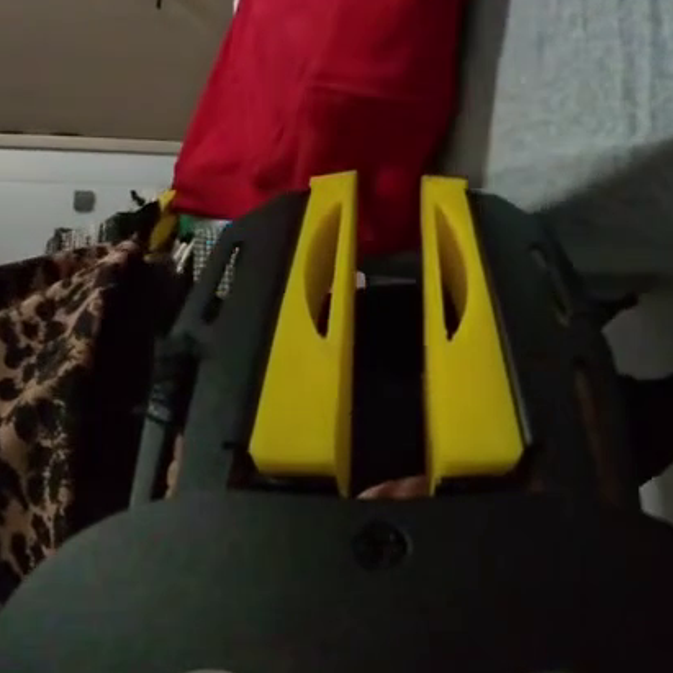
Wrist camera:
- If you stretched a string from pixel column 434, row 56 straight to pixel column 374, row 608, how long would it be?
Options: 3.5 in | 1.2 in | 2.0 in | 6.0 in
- 6.0 in
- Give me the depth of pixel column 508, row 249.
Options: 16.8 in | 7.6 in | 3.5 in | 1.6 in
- 3.5 in
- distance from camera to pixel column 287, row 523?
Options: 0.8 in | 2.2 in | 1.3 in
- 2.2 in
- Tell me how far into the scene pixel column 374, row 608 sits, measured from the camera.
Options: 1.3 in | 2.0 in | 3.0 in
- 2.0 in
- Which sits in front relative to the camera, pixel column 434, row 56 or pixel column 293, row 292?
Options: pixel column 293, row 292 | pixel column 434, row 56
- pixel column 293, row 292
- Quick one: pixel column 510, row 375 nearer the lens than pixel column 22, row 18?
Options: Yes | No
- Yes
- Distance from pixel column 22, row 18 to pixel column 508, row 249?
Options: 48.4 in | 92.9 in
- 92.9 in
